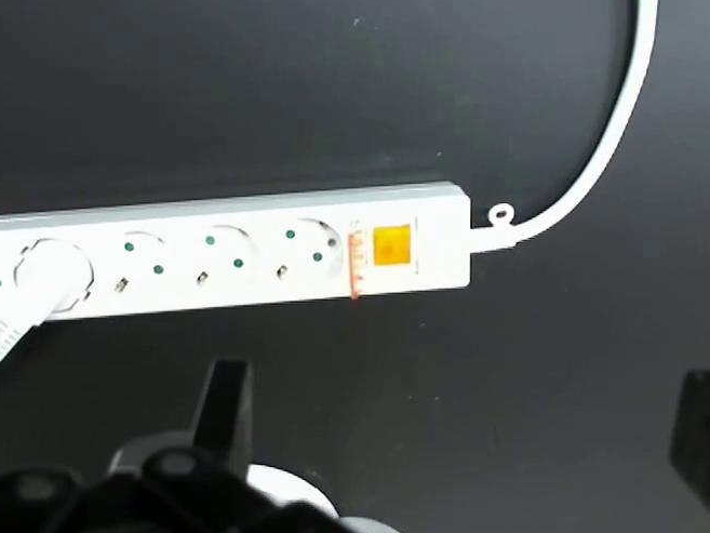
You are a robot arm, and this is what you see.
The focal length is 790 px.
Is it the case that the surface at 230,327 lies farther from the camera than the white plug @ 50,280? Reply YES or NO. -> YES
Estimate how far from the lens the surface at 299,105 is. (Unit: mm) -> Looks like 419 mm.
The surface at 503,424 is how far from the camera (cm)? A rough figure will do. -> Roughly 49 cm from the viewpoint.
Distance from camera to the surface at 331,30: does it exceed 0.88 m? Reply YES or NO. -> NO
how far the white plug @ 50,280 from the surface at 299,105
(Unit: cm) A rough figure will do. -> About 15 cm apart.
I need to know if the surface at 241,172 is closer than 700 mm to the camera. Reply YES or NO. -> YES
